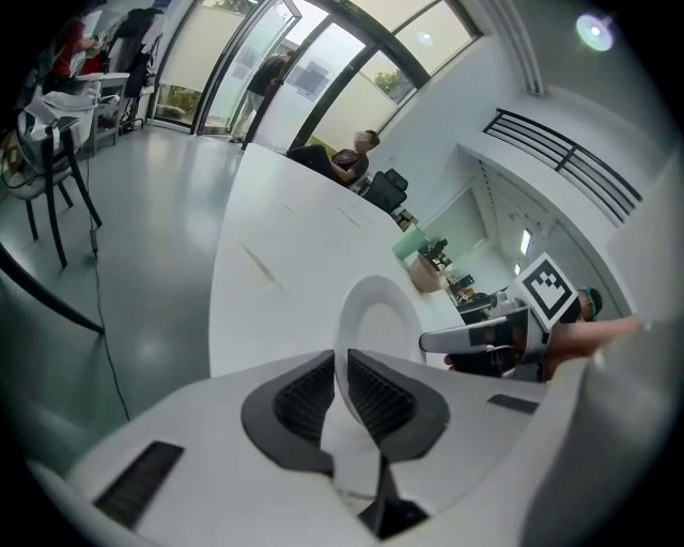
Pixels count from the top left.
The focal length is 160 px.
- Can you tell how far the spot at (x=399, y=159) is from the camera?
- ~2.34 m.
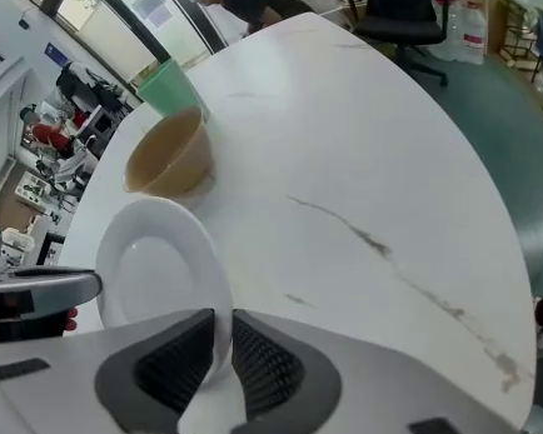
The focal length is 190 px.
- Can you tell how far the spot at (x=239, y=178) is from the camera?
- ~0.17 m.
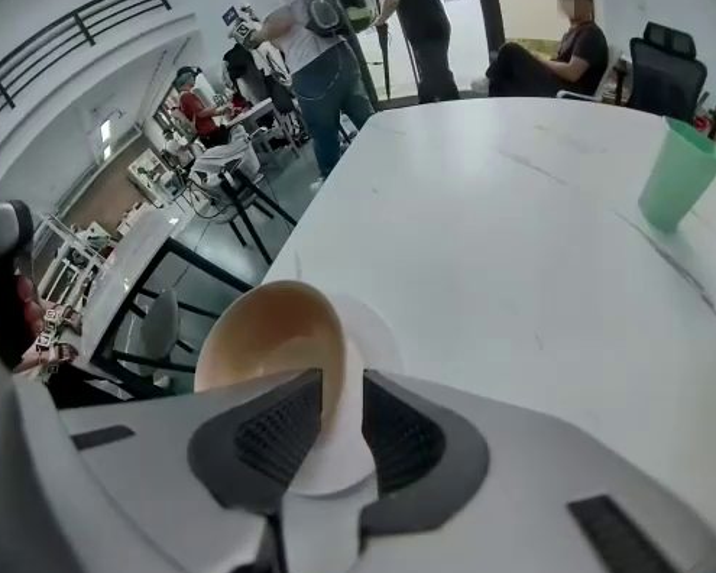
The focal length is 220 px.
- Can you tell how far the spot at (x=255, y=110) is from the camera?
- ~1.69 m.
